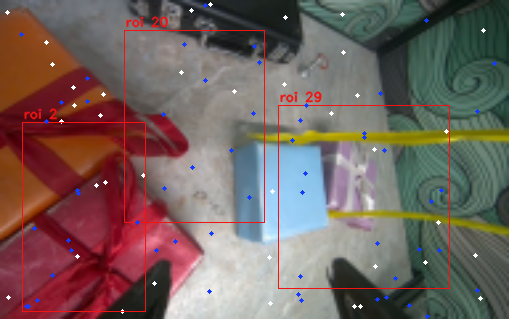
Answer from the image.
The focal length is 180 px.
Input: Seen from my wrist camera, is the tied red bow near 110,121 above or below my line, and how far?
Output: Up 44 mm
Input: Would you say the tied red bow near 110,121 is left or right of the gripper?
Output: Left
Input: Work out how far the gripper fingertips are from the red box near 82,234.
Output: 156 mm
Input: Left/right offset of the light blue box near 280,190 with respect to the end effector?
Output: Right 44 mm
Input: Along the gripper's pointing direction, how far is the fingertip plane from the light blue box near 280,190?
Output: 151 mm
